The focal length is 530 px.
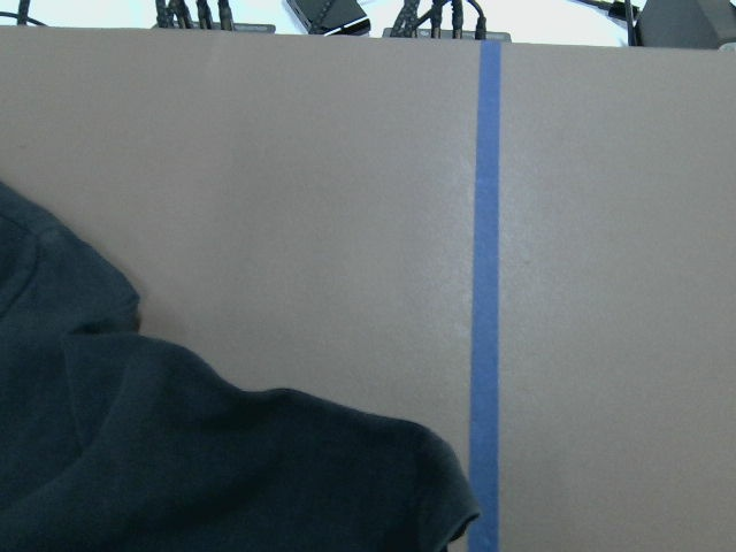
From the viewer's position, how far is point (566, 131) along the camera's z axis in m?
0.243

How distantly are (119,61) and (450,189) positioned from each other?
0.183 meters

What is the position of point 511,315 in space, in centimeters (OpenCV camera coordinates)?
(5.5, 1.6, 20.5)

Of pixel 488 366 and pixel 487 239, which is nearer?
pixel 488 366

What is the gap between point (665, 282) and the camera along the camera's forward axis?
208 millimetres

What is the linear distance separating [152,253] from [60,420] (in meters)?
0.072

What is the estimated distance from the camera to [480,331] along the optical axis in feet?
0.664

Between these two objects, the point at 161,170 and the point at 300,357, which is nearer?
the point at 300,357

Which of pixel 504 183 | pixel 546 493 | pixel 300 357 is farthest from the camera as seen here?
pixel 504 183

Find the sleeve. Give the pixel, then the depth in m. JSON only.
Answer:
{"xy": [173, 460], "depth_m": 0.176}

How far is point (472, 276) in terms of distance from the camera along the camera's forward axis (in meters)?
0.213

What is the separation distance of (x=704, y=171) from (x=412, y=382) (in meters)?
0.159

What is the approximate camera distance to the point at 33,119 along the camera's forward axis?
25.7 cm

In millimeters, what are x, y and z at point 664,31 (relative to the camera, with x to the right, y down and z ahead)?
(208, -172, 375)

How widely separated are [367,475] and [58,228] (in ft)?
0.536

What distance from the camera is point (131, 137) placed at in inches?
9.83

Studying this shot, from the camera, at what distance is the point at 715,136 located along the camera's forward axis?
23.8cm

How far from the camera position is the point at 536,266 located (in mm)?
214
